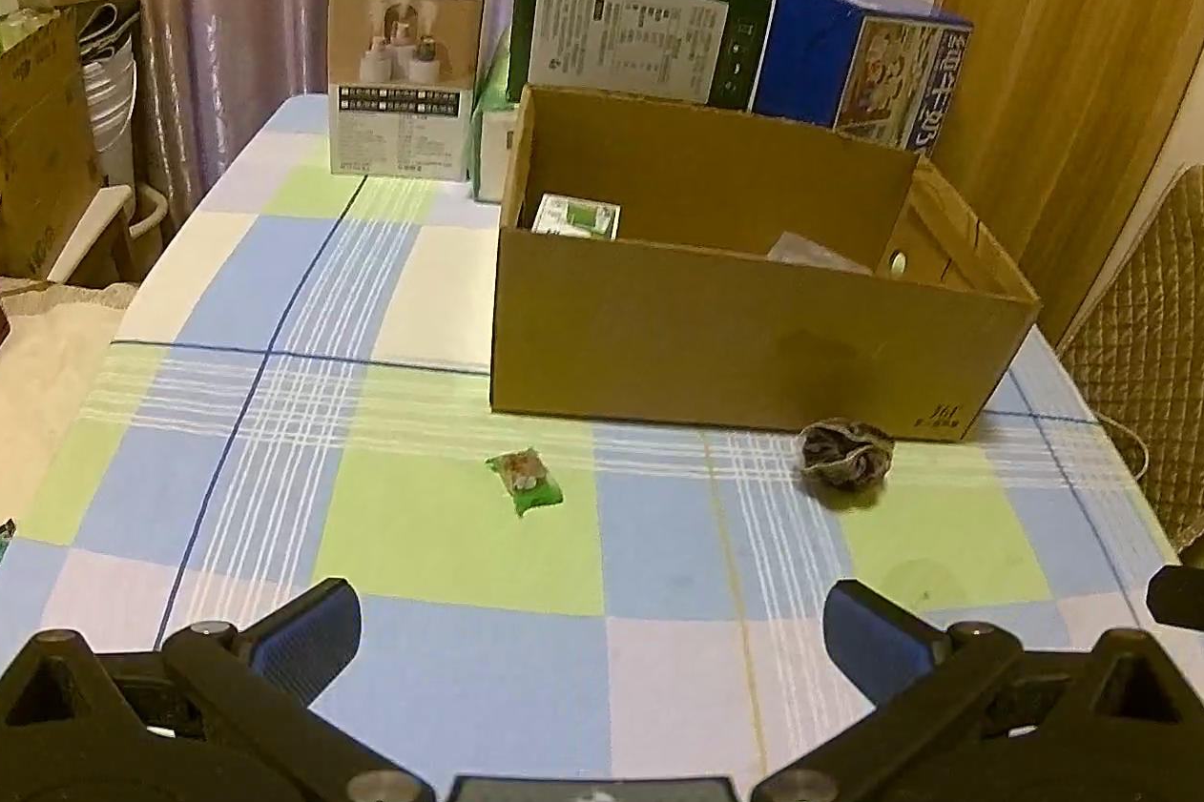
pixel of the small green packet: column 528, row 481
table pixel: column 461, row 695
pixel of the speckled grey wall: not in this picture
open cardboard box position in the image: column 747, row 342
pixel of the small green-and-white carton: column 580, row 215
